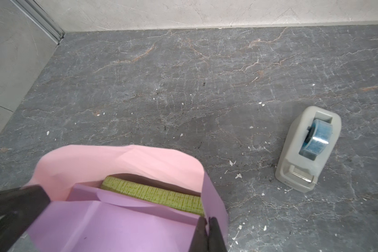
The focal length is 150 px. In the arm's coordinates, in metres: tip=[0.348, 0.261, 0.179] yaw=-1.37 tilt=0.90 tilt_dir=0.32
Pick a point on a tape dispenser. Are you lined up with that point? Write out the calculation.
Tape dispenser: pixel (307, 151)
Spot straight below the gripper: (223, 215)
Gap right in the picture ≈ 0.129 m
Gap up in the picture ≈ 0.078 m
Picture right, in the arm's axes = (cos(yaw), sin(yaw)) = (cos(-1.37), sin(-1.37)) = (0.199, -0.980)
Picture up, in the arm's axes = (-sin(yaw), cos(yaw)) = (0.980, 0.199)
Move = gap right × picture right + gap up × picture up = 0.129 × (0.199, -0.980) + 0.078 × (0.980, 0.199) = (0.102, -0.111) m
New position = tip + move = (0.348, 0.261) + (0.102, -0.111) = (0.450, 0.150) m
Length of the move = √(0.102² + (-0.111)²) = 0.151 m
Lined up (within 0.02 m)? 0.151 ≥ 0.02, so no
